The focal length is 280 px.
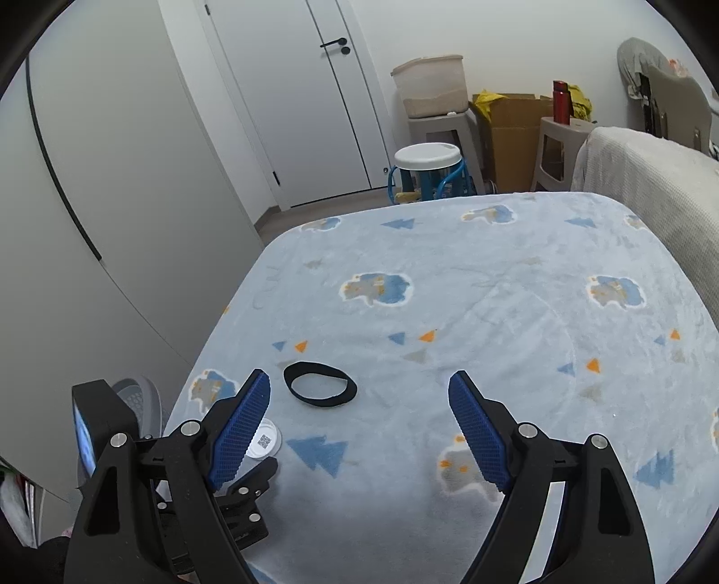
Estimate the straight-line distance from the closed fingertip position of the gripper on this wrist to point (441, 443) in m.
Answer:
0.107

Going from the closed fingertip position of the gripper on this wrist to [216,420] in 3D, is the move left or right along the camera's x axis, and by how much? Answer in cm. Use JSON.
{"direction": "left", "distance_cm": 4.9}

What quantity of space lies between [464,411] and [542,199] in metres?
0.438

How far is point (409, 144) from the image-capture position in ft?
4.710

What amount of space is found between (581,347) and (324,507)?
0.258m

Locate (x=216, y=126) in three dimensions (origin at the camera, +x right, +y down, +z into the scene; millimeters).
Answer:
(-874, -1068, 1267)

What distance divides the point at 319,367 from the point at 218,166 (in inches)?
32.34

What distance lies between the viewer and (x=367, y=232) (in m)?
0.429

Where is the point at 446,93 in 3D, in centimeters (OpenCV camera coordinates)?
(40.2, -95.9, 96.5)

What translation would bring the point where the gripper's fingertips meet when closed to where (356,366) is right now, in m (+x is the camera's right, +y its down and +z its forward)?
(-0.005, 0.026, 0.126)

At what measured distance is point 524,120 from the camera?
0.891 metres

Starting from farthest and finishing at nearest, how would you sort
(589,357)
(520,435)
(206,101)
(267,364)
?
1. (206,101)
2. (267,364)
3. (589,357)
4. (520,435)

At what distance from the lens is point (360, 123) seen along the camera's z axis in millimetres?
1391

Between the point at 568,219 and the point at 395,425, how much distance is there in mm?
380

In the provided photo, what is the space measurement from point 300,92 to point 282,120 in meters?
0.226

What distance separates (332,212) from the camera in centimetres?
164.9

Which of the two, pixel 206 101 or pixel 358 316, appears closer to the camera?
pixel 358 316

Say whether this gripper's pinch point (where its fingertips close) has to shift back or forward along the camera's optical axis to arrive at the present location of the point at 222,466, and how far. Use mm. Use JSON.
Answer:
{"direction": "back", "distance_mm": 64}

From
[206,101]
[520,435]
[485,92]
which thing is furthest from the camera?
[206,101]

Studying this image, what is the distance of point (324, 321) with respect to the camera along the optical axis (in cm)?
31.2

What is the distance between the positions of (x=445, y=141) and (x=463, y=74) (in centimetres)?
36.9

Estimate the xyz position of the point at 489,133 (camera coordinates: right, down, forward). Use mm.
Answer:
(615, -795, 1029)

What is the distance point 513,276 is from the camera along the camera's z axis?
0.276m

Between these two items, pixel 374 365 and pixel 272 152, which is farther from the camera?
pixel 272 152

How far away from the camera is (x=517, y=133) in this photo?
94.6 cm

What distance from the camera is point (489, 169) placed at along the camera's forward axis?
1203mm
